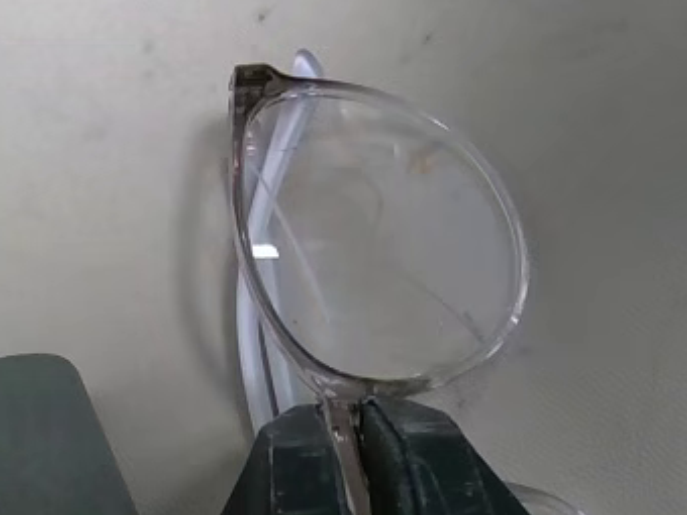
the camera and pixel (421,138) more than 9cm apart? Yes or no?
Yes.

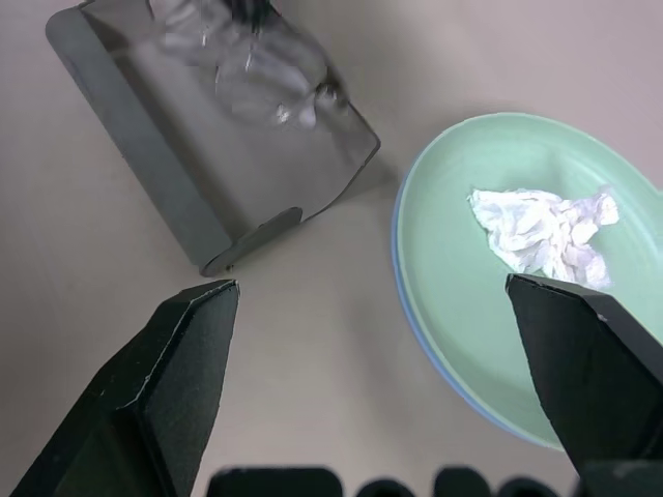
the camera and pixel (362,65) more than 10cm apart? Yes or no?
Yes.

